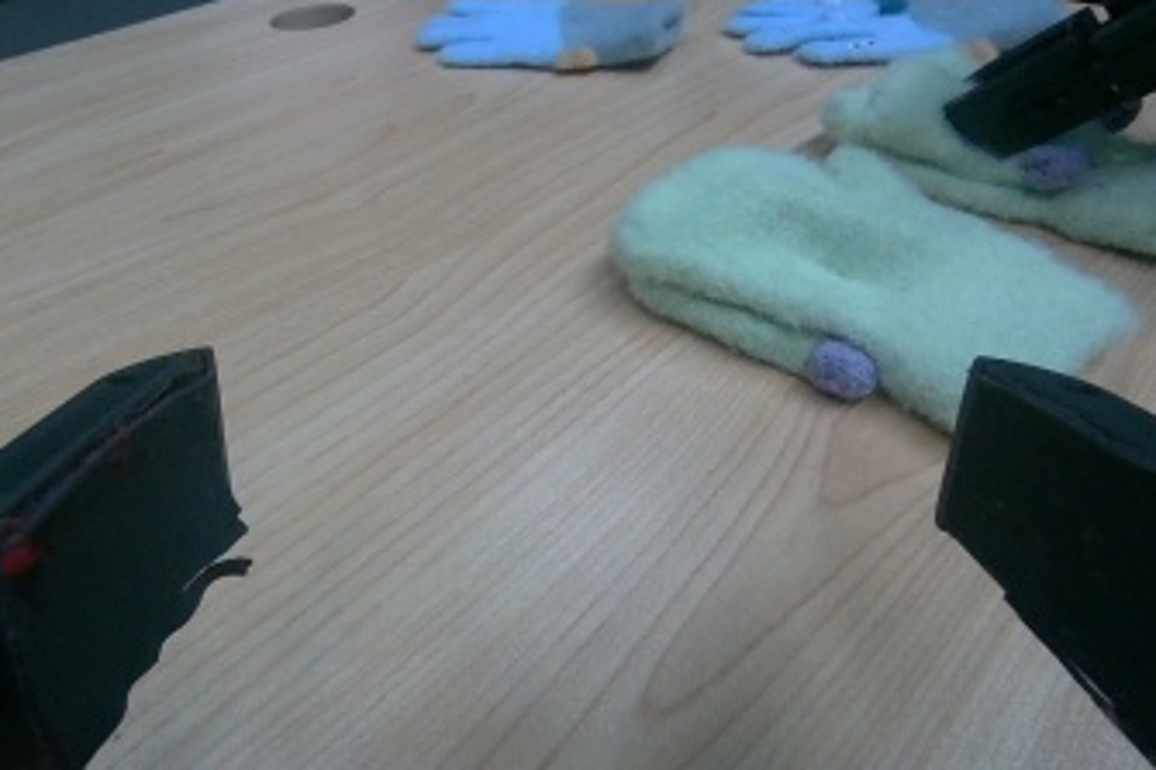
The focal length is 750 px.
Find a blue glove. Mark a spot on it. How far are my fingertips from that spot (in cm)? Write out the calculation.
Where the fingertips would meet: pixel (578, 406), depth ≈ 11.4 cm
Blue glove: pixel (495, 32), depth ≈ 36.7 cm
Ahead = object depth − fingertip depth = 36.7 − 11.4 = 25.3 cm
Right of the fingertips ≈ -1.9 cm
Down from the fingertips ≈ -16.7 cm
Straight-line distance = √(ahead² + right² + down²) = √(25.3² + (-1.9)² + (-16.7)²) = 30.4 cm
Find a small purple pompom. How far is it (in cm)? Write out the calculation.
Location: (840, 371)
Opposite edges: (816, 346), (865, 394)
Apparent span = √((865 − 816)² + (394 − 346)²) = 69 px
Physical span ≈ 1.5 cm
Distance from the camera = focal length × physical span / apparent span = 750 × 1.5 / 69 = 16.3 cm
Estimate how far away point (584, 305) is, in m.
0.209
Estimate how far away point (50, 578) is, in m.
0.062
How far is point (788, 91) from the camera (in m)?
0.313
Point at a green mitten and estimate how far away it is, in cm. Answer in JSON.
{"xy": [791, 253], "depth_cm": 18.6}
